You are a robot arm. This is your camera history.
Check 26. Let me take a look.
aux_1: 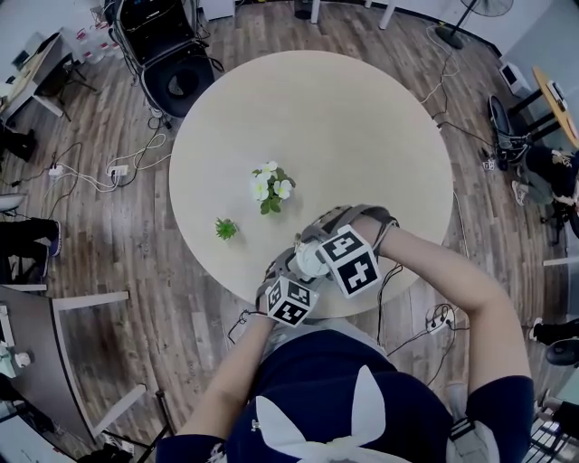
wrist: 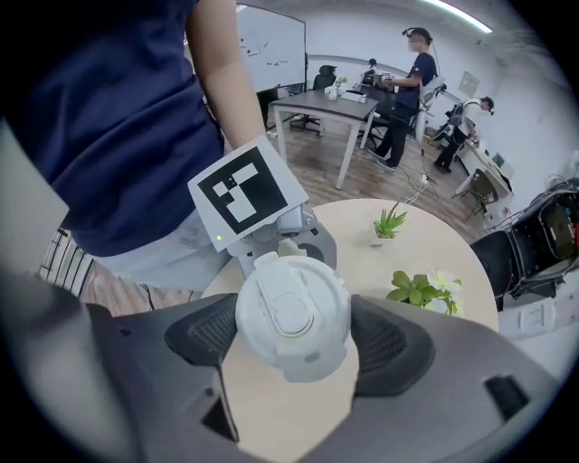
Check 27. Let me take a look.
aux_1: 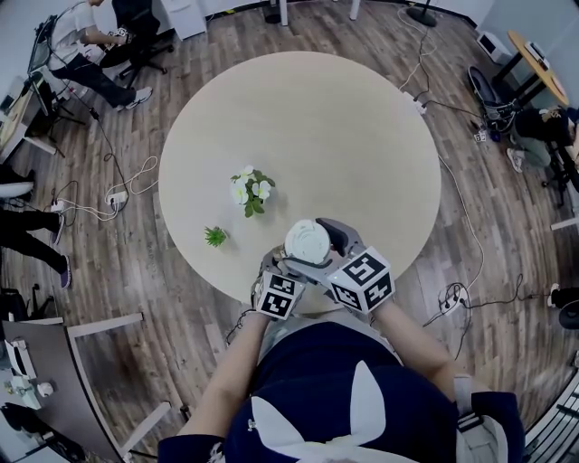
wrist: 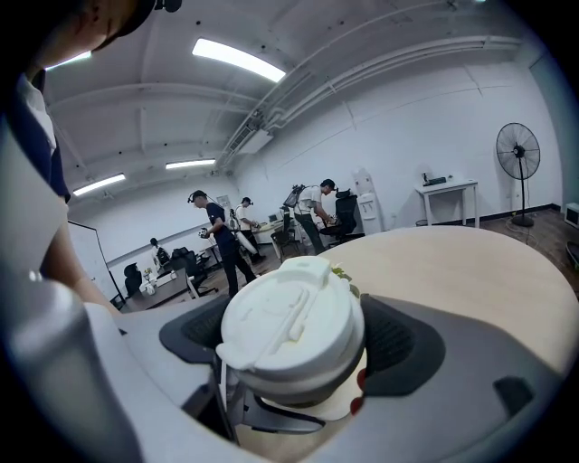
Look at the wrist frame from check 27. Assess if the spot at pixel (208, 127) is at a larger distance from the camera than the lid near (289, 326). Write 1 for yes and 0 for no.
1
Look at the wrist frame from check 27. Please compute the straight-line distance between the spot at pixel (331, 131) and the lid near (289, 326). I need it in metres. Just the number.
2.924
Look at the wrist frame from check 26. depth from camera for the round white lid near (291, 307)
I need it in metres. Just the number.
0.079
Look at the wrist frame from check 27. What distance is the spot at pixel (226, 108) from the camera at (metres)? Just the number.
1.811
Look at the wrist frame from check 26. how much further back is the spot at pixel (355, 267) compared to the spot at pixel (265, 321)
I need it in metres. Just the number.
0.195
